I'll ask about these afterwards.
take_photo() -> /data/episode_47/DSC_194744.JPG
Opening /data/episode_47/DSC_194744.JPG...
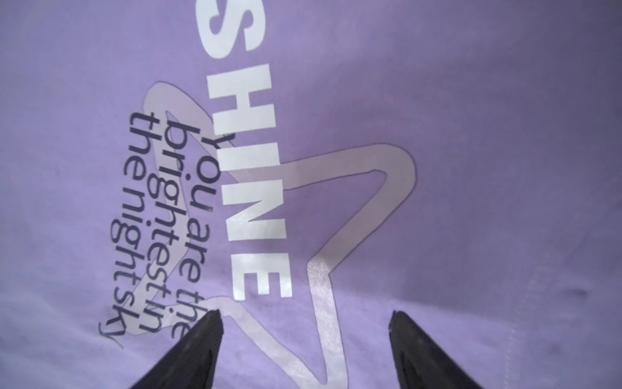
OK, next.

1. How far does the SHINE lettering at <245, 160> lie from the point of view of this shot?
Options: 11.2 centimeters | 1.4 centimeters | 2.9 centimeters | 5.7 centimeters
11.2 centimeters
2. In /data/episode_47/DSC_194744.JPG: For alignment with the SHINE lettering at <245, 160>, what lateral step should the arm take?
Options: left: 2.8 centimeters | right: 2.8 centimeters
left: 2.8 centimeters
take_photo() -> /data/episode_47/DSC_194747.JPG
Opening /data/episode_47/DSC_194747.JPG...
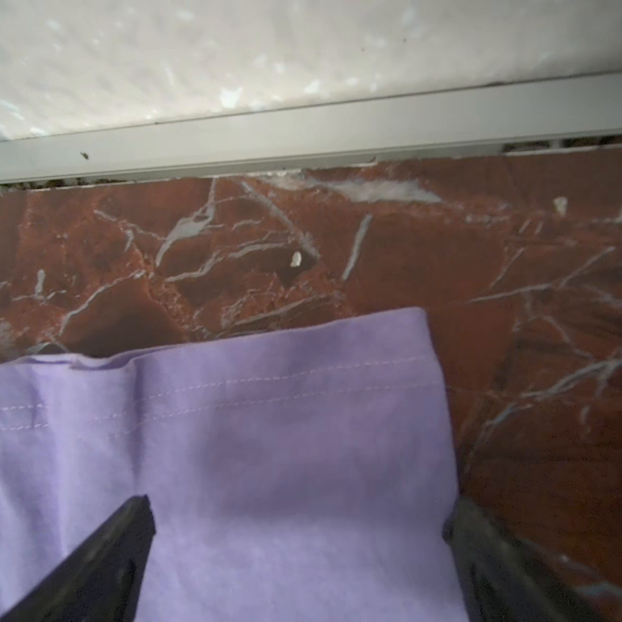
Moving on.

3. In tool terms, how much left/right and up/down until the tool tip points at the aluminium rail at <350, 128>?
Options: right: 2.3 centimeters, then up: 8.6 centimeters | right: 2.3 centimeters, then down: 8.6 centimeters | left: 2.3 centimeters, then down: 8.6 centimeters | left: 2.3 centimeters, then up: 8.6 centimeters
right: 2.3 centimeters, then up: 8.6 centimeters
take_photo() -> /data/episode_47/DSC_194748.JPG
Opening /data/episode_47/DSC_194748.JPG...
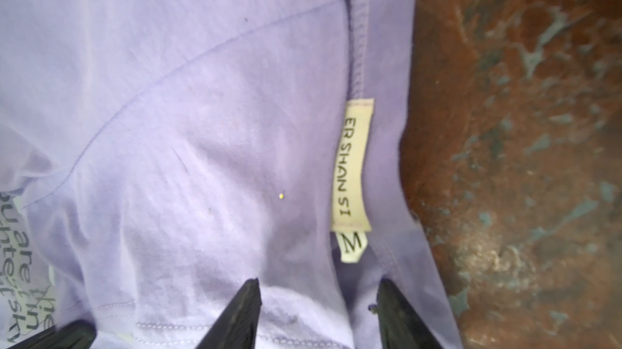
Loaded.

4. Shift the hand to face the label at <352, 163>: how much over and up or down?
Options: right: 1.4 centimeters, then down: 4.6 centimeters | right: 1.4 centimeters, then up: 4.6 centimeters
right: 1.4 centimeters, then up: 4.6 centimeters
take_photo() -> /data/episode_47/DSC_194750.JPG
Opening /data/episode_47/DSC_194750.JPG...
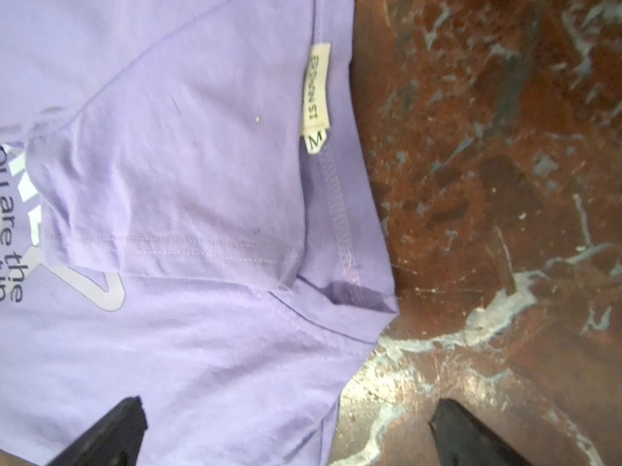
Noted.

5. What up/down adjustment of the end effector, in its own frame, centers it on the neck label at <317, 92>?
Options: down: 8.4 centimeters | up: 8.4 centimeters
up: 8.4 centimeters
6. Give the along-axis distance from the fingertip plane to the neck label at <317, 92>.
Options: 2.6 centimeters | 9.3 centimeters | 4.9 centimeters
9.3 centimeters
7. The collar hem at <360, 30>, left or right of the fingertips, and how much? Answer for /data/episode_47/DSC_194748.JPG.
Right: 1.5 centimeters
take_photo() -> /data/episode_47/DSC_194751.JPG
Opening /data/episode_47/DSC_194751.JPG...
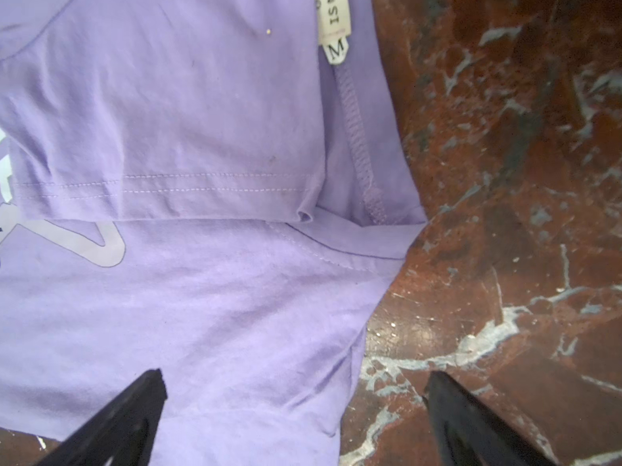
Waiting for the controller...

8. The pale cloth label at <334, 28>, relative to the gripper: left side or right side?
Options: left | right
right
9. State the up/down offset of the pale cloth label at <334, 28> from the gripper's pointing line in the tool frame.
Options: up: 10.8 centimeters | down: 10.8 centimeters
up: 10.8 centimeters
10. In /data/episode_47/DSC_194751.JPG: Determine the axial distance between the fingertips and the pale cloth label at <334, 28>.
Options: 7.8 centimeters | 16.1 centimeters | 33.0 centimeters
7.8 centimeters
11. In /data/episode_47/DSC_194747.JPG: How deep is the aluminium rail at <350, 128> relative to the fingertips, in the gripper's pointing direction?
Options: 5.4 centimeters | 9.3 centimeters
9.3 centimeters
